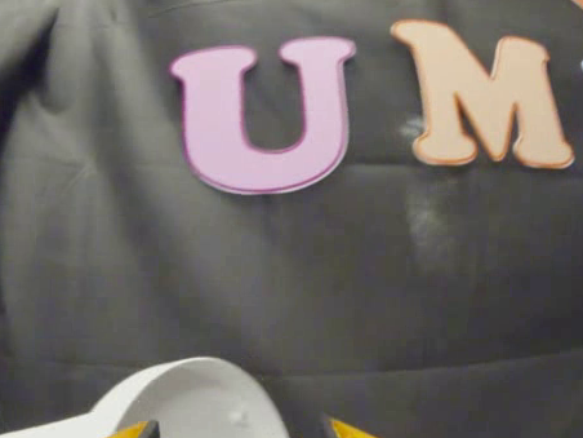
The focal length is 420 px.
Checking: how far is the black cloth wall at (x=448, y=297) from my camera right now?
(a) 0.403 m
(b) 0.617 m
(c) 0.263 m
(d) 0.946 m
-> (b) 0.617 m
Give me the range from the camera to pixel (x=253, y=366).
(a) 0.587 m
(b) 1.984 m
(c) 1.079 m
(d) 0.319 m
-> (a) 0.587 m
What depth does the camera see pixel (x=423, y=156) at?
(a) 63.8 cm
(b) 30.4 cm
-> (a) 63.8 cm
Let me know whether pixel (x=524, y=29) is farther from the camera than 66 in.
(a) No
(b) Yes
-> (a) No
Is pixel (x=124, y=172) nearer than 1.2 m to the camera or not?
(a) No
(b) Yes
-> (b) Yes
